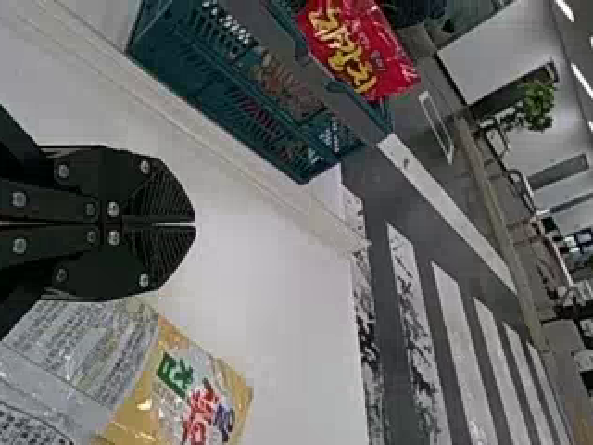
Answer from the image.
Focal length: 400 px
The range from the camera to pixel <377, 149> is 3.402 m.
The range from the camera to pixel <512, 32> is 8.285 m.
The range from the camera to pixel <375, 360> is 2.027 m.
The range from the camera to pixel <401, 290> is 2.634 m.
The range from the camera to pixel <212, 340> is 0.376 m.
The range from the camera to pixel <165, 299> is 0.356 m.
